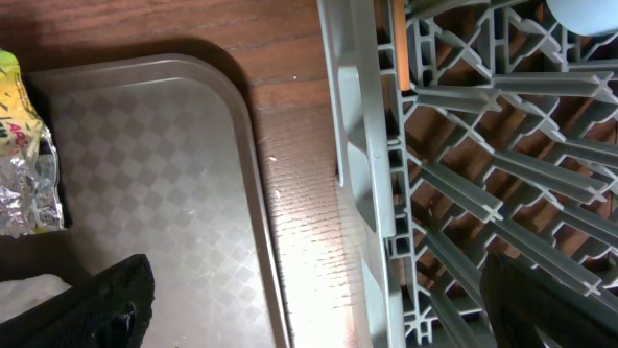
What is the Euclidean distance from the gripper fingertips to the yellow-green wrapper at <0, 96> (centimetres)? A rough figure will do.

22

